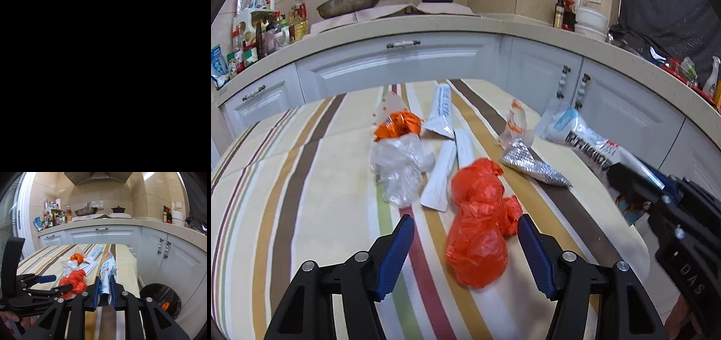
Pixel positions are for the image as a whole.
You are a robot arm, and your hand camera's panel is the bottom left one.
> Need to know the nearer one: the white-blue printed plastic wrapper at (107, 270) or the spot at (121, 252).
the white-blue printed plastic wrapper at (107, 270)
> Need to know the nearer one: the spot at (49, 232) or the spot at (49, 257).
the spot at (49, 257)
> Need to know the nearer one: the black-lined round trash bin at (161, 300) or the spot at (59, 290).
the spot at (59, 290)
> Need to know the nearer one: the spot at (152, 292) or the spot at (76, 206).
the spot at (152, 292)
> what depth is the spot at (111, 245) at
Roughly is fine. Spell it out.
fifty-one centimetres
